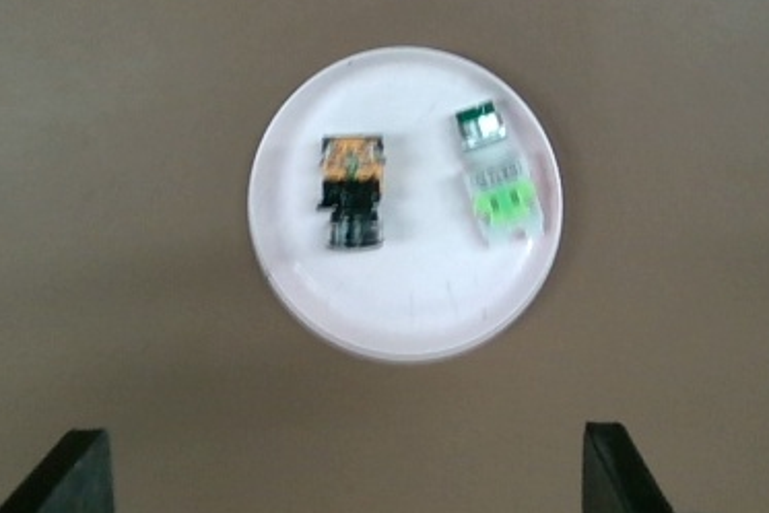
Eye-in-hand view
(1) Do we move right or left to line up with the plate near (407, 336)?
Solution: right
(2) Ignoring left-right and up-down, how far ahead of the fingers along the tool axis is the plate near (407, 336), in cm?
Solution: around 31.9cm
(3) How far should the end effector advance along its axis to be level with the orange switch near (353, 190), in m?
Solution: around 0.301m
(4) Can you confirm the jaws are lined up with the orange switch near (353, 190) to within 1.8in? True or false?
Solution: true
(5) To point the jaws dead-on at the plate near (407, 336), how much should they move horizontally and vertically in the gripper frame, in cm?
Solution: 1.3cm right, 8.5cm down
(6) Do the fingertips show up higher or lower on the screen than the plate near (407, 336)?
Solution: lower
